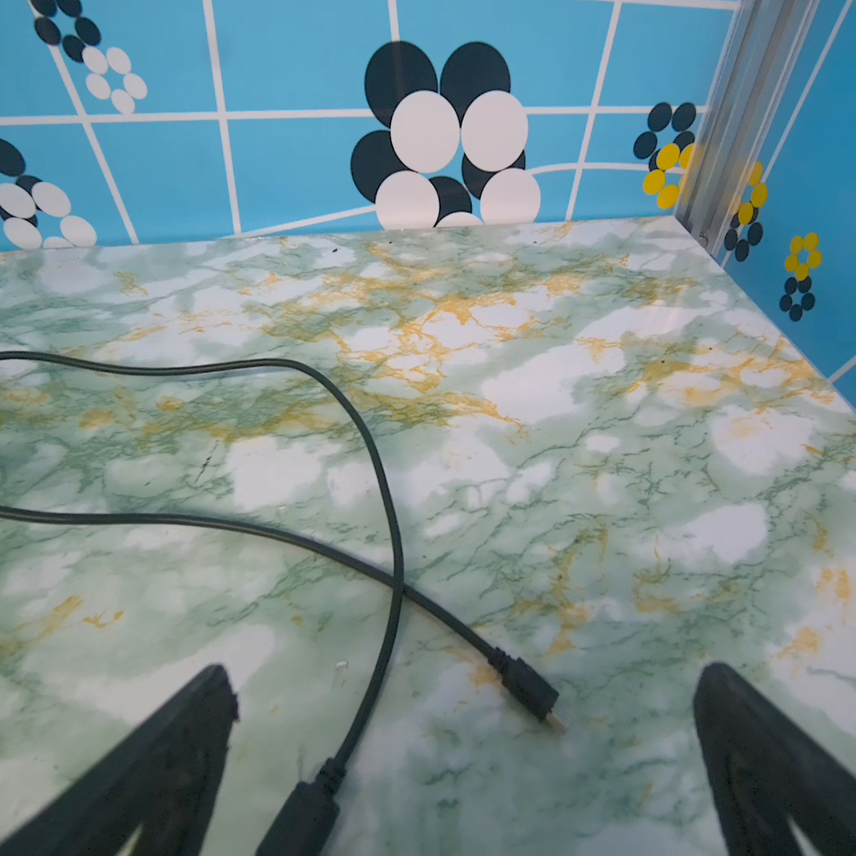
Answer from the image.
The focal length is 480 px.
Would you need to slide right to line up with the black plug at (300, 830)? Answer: nope
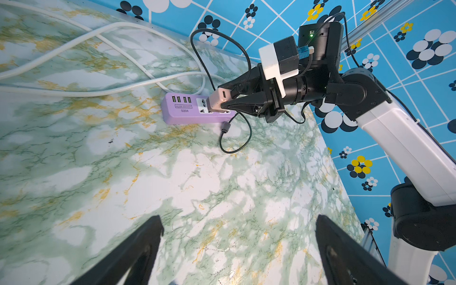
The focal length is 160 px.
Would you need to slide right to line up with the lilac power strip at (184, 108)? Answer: nope
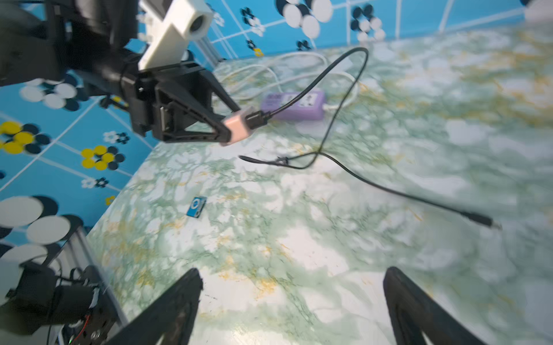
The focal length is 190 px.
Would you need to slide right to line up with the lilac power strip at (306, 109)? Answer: yep
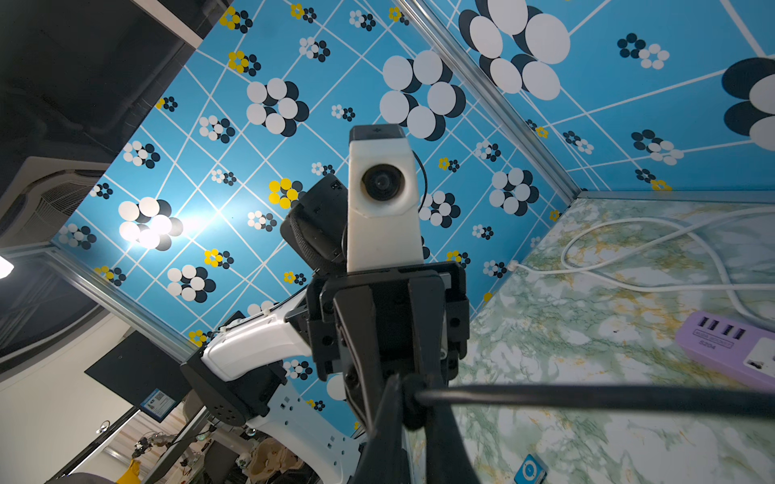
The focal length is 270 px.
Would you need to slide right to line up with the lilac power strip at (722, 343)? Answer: yep
